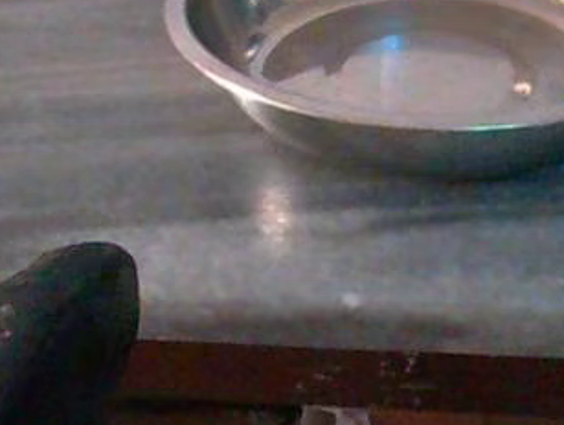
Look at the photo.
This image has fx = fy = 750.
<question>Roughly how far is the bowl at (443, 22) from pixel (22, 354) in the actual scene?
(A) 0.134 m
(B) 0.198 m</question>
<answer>B</answer>
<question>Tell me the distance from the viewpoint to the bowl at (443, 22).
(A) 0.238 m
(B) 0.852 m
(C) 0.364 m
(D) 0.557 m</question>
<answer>A</answer>
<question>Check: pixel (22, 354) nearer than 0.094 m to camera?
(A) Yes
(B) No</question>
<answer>A</answer>
